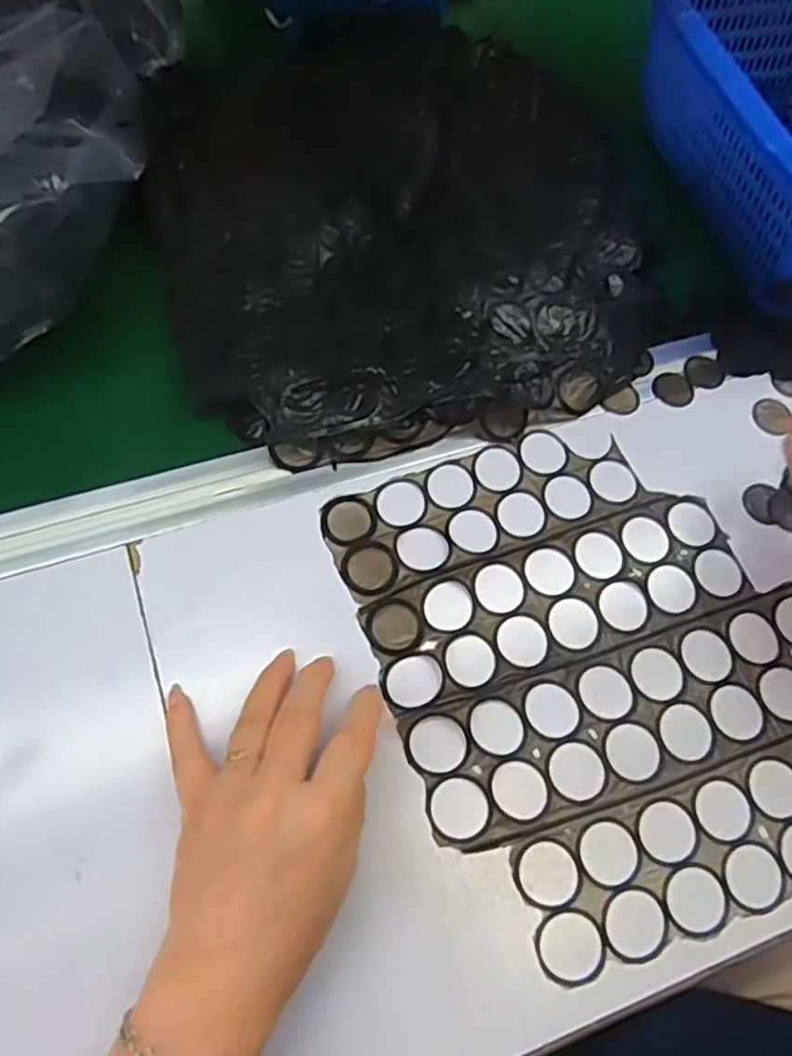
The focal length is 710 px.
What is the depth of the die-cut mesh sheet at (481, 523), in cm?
42.8
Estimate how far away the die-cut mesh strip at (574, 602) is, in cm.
41.0
